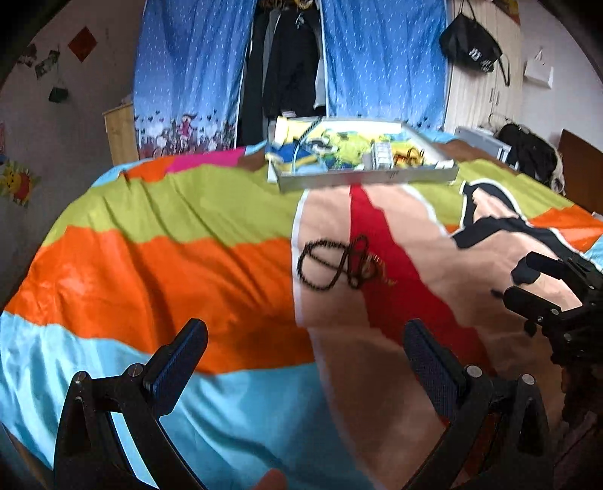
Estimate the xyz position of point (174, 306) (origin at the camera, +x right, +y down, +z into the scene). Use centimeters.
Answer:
(-14.0, 5.7, 22.0)

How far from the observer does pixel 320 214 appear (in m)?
0.320

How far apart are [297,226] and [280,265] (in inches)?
2.34

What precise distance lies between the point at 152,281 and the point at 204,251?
80 mm

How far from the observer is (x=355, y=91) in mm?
866

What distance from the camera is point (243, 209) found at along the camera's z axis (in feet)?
1.099

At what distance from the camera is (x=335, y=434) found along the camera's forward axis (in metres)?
0.136

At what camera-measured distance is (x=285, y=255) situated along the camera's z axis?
0.290 meters

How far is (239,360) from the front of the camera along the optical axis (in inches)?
6.89

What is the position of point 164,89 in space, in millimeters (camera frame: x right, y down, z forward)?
(-682, -813, 767)

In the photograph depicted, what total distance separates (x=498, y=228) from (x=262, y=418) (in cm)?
51.9

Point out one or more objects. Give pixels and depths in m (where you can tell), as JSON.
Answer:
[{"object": "brown headboard", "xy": [580, 170]}, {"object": "black bead necklace", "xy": [332, 264]}, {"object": "blue curtain", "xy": [181, 75], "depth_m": 0.738}, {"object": "colourful bedspread", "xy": [151, 264], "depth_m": 0.261}, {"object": "shallow white tray", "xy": [369, 175], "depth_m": 0.335}, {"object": "black bag", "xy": [471, 49]}]

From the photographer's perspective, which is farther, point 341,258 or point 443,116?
point 443,116

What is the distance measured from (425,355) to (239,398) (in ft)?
0.464

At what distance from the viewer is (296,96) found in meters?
0.943

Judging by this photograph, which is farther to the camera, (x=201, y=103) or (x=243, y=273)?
(x=201, y=103)

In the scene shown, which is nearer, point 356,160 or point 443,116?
point 356,160

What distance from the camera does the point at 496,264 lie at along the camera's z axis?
293mm
